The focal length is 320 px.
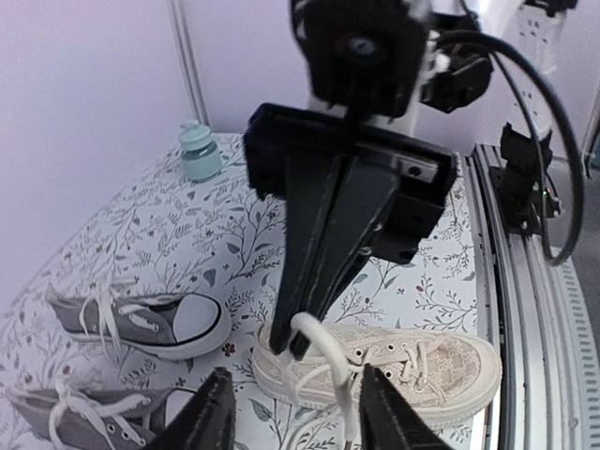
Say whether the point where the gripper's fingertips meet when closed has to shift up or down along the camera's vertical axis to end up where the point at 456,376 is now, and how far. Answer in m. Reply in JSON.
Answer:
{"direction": "down", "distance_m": 0.092}

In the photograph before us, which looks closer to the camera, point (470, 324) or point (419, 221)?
point (419, 221)

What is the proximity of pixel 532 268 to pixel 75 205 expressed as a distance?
81.0 cm

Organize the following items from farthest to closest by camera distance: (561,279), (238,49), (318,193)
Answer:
1. (238,49)
2. (561,279)
3. (318,193)

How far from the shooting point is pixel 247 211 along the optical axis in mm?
538

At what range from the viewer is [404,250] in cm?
16.3

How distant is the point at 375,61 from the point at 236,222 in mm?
456

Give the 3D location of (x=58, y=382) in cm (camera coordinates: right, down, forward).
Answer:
(-23.5, 16.0, 22.6)

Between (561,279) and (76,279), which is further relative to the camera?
(76,279)

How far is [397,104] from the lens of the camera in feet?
0.31

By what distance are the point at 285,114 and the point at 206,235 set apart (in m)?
0.39

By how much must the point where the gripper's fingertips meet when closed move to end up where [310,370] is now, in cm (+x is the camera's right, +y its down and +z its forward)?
(1.1, 7.8, 16.1)

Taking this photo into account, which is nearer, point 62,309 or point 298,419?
point 298,419

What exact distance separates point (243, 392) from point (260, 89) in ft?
2.27

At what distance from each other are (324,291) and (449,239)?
393mm

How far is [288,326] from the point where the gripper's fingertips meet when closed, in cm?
2.0

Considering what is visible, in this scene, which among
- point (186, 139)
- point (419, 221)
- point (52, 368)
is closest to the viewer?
point (419, 221)

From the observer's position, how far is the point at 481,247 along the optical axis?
0.43m

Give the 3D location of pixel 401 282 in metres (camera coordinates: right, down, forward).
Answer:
(0.134, 0.080, 0.391)

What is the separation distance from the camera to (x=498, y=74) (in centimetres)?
55.5

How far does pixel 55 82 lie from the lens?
0.44 m

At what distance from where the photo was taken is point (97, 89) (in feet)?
1.75

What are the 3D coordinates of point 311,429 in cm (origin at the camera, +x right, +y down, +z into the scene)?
(1.4, 20.0, 26.1)

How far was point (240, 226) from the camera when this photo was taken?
51.0 cm

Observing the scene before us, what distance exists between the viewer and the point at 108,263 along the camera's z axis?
18.39 inches

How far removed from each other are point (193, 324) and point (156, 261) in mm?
186

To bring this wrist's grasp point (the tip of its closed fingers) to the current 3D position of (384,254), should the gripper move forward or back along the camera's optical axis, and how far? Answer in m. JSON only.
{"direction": "forward", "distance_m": 0.071}
